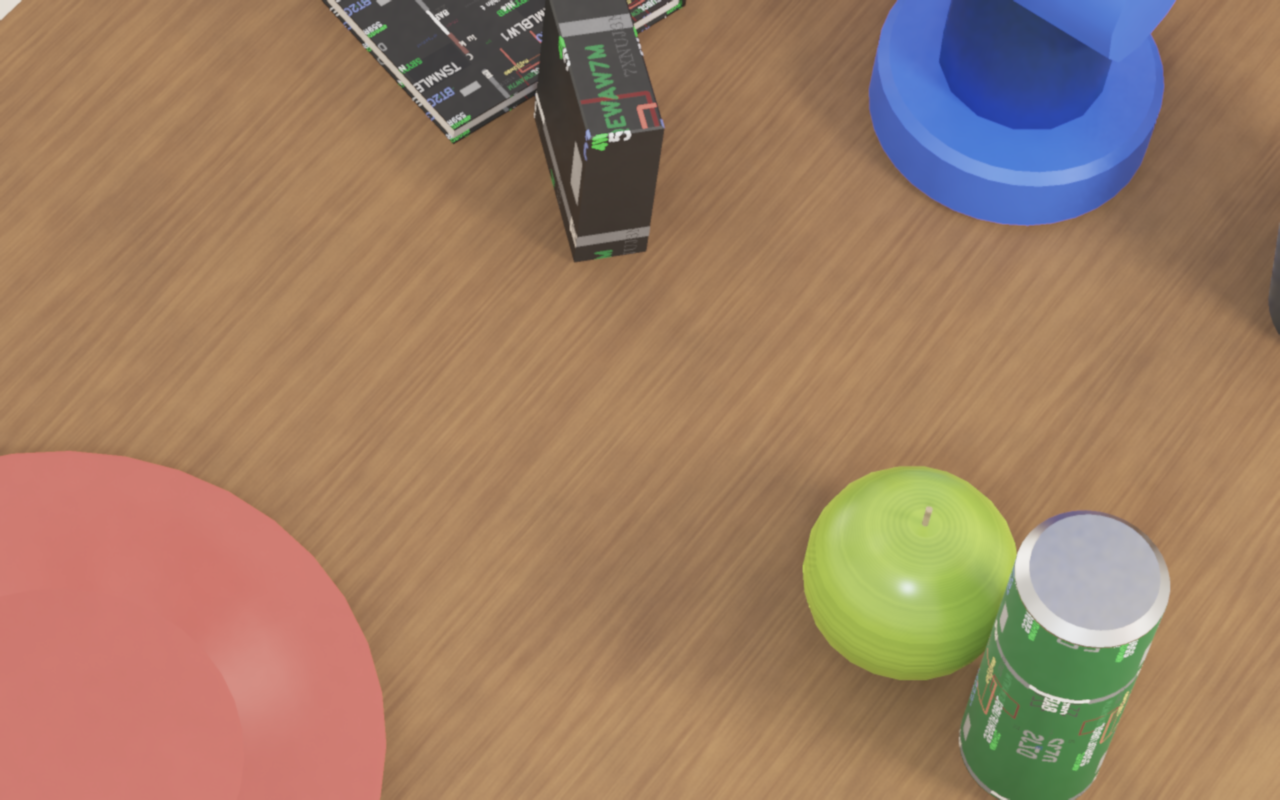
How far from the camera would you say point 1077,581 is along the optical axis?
1.29 metres

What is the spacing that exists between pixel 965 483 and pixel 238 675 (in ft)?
0.90

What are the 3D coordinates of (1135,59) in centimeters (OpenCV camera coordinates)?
(19.9, -13.7, 153.8)

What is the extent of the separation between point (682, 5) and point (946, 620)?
331mm

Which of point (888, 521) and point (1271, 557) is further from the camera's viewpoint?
point (1271, 557)

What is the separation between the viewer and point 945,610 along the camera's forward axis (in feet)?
4.48

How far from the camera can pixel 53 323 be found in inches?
57.94

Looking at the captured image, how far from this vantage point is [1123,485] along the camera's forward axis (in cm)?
147.2

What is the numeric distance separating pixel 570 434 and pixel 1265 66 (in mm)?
345

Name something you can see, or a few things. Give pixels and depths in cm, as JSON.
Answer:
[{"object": "can", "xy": [1063, 656], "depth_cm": 129.4}]

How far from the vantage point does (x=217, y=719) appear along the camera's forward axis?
4.541 feet

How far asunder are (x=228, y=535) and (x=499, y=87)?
0.23 metres

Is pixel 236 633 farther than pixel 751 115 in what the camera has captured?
No

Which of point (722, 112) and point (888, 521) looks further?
point (722, 112)

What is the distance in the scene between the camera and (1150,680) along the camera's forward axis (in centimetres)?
142.8

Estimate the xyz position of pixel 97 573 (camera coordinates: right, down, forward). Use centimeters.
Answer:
(-19.9, 6.4, 140.9)

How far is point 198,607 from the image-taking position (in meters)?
1.40

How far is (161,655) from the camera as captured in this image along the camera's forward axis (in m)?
1.40
